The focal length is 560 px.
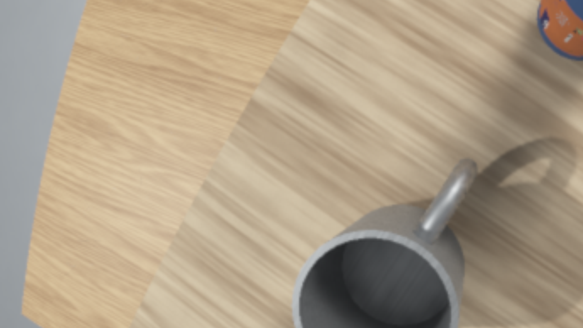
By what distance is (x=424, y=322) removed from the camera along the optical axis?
0.280m

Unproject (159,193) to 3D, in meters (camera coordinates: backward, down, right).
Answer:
(-0.338, 0.018, -0.081)

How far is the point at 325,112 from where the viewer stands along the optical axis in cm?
29.8

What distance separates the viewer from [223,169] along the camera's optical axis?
320 millimetres

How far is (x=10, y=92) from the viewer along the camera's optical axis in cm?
157.8

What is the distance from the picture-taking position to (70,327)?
372mm

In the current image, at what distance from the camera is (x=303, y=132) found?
0.303 metres

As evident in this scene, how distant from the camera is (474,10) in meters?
0.269

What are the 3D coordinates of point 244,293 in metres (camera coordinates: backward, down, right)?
(-0.320, 0.075, -0.029)

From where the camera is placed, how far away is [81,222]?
36.1 cm

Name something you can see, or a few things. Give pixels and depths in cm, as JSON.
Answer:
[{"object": "mug", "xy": [387, 289], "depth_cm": 28.8}]
